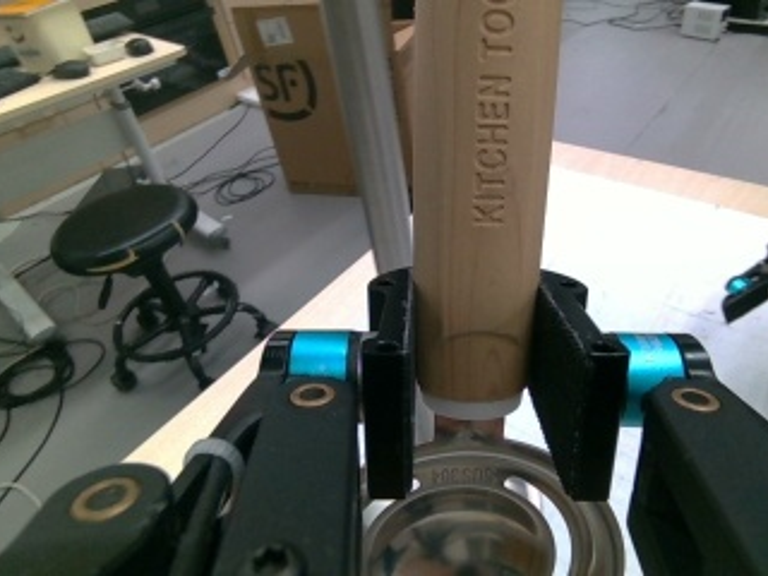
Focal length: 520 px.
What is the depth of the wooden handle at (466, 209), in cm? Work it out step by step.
Physical size ≈ 2.3 cm
Edges: (414, 207), (543, 212)
Size in pixels = √((543 - 414)² + (212 - 207)²) = 129 px
Distance = focal length × physical size / size in pixels = 520 × 2.3 / 129 = 9.3 cm
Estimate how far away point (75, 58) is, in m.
1.366
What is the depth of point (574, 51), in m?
2.745
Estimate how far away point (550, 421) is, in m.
0.090
